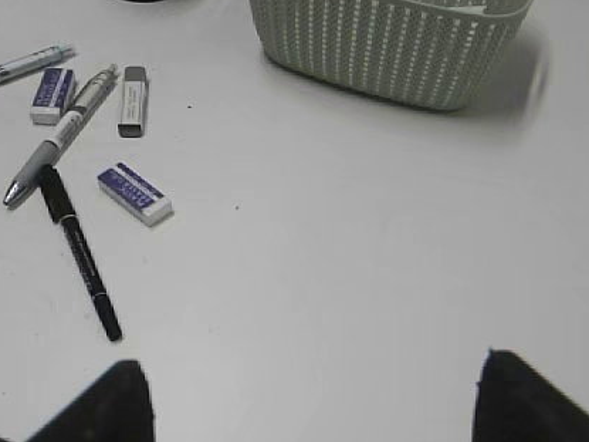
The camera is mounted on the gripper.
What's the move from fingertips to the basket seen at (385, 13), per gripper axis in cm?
5.1 centimetres to the right, 3.3 centimetres up, 37.7 centimetres forward
